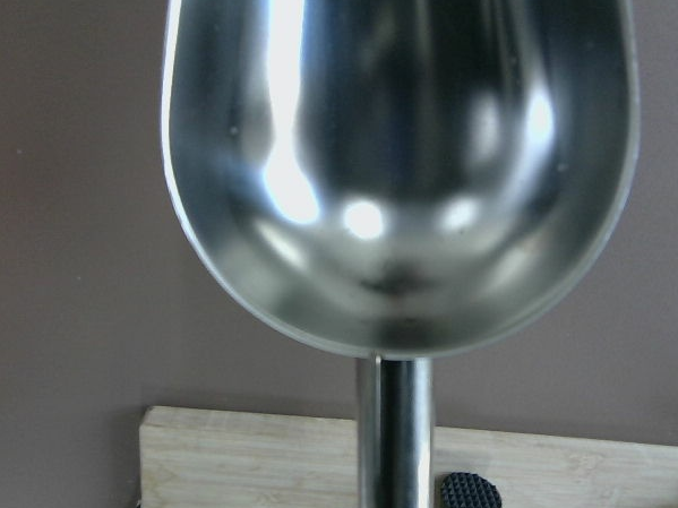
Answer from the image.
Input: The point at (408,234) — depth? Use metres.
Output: 0.122 metres
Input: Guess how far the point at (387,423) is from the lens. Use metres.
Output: 0.102 metres
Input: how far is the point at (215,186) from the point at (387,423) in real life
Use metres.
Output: 0.063 metres
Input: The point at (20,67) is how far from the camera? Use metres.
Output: 0.235 metres
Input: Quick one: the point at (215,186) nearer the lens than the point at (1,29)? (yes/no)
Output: yes
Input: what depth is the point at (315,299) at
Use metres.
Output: 0.114 metres
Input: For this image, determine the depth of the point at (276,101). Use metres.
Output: 0.122 metres
